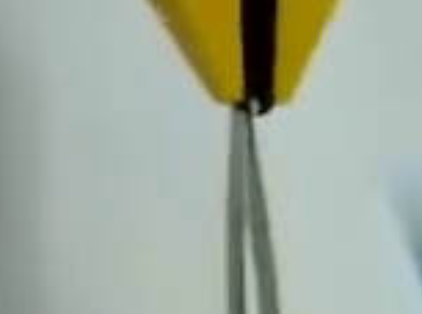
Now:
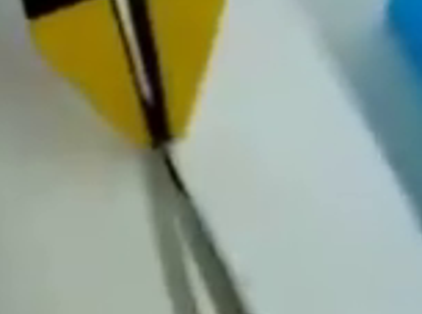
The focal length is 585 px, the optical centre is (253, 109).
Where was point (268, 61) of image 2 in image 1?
[361, 242]
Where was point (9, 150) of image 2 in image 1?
[163, 289]
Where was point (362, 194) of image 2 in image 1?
out of view
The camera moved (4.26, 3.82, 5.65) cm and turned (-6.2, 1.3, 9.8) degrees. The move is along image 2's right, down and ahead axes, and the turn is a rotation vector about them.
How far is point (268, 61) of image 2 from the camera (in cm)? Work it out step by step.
Same point in image 1: (361, 242)
Lens distortion: small
Corrected for the turn = (361, 242) rotated by (6.2, -1.3, -9.8) degrees = (361, 158)
Shift in y = 158 - 61 = 97 px
Pixels from centre = 158 - 109 = 49 px
Depth = (focal length * move down - pixels from centre * move ahead) / shift = (585 * 3.82 - 49 * 5.65) / 97 = (2234.7 - 276.85) / 97 = 1957.85 / 97 = 20.2 cm
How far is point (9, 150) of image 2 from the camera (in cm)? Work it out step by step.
Same point in image 1: (163, 289)
Lens distortion: too large to triangulate
Estimated depth ~ 16.1 cm
